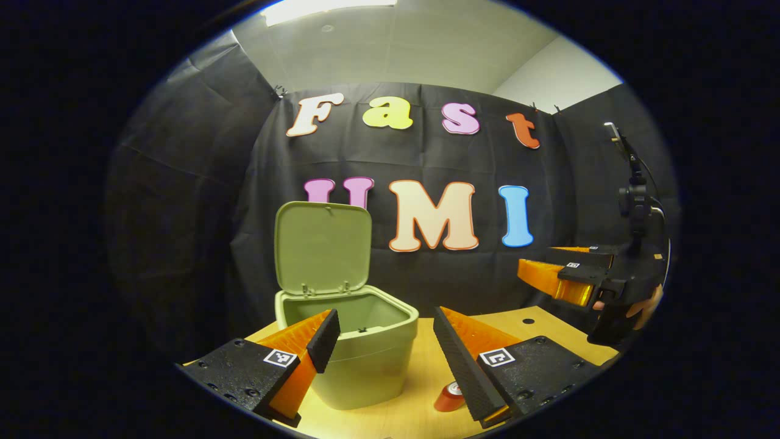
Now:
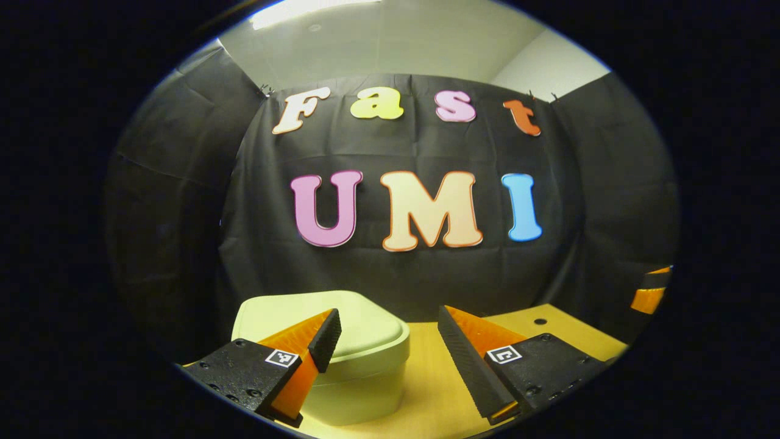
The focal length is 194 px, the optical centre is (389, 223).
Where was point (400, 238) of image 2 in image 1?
[404, 240]
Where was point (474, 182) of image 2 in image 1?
[473, 192]
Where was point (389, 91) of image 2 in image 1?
[400, 101]
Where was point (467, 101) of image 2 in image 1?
[472, 114]
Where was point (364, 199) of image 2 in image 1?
[373, 203]
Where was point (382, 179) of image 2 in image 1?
[391, 186]
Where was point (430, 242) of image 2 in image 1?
[431, 245]
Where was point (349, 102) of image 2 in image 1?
[362, 109]
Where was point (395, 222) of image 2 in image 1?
[401, 226]
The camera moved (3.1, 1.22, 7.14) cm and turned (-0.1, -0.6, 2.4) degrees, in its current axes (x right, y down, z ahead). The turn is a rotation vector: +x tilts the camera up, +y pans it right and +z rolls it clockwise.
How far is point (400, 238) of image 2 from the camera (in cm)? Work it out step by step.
Match in image 1: (404, 240)
Lens distortion: small
Without the rotation = (404, 240) rotated by (0.1, 0.6, -2.4) degrees = (407, 239)
Parallax in x = 407 - 400 = 7 px, too small to triangulate
Estimated depth ≈ 65.1 cm
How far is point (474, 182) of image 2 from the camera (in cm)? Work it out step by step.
Match in image 1: (473, 192)
Lens distortion: too large to triangulate
Estimated depth ≈ 64.0 cm
